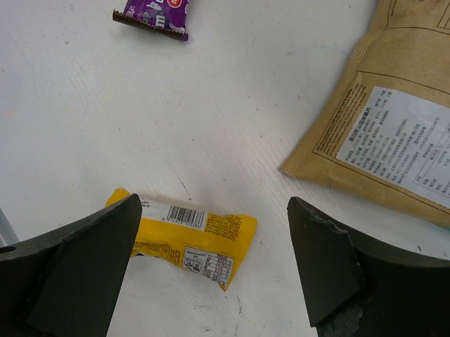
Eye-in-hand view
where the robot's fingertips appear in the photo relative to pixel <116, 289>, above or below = above
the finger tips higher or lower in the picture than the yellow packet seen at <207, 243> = higher
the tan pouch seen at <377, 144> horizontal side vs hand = right
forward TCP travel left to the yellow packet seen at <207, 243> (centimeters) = 1.0
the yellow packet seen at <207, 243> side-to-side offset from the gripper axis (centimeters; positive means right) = -0.8
